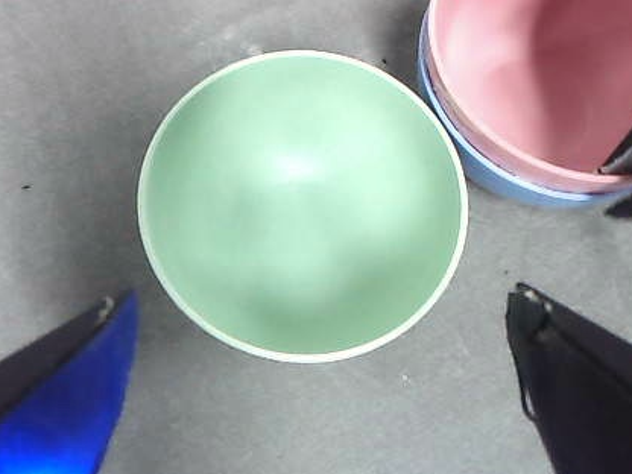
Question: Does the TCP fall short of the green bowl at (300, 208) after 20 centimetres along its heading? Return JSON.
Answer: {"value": true}

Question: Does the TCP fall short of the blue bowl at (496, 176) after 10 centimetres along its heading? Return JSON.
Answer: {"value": true}

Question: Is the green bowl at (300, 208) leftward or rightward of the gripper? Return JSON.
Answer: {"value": "left"}

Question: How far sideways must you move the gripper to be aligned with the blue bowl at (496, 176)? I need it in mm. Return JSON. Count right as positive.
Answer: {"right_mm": 85}

